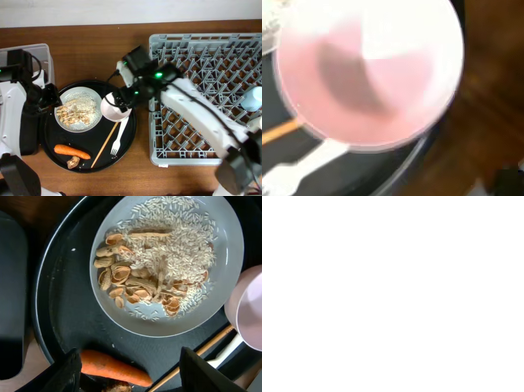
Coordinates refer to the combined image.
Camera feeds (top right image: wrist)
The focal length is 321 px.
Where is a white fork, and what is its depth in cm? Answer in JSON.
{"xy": [288, 180], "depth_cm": 26.9}
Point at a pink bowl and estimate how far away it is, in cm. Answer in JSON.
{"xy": [370, 53], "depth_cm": 24.4}
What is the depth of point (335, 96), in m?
0.237
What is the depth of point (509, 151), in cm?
23.3
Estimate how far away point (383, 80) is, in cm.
24.0
